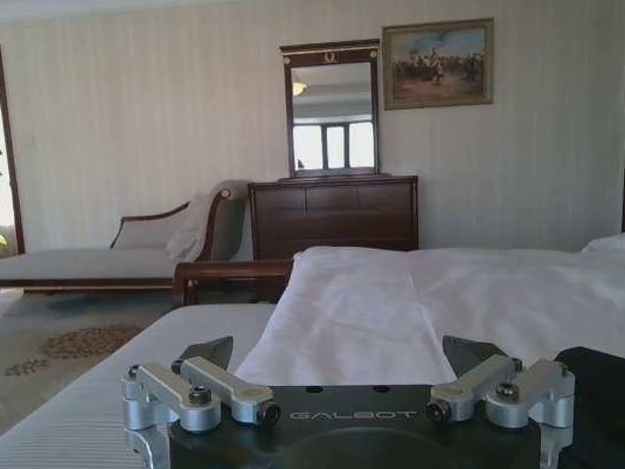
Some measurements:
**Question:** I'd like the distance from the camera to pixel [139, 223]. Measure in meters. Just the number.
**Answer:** 3.571

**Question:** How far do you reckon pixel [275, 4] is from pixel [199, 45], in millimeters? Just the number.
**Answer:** 644

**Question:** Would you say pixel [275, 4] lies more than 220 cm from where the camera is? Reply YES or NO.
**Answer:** YES.

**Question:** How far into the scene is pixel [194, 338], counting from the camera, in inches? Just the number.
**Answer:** 51.3

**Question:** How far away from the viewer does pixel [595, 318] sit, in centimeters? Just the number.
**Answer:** 78.1

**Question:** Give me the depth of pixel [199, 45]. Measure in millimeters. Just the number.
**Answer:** 3480

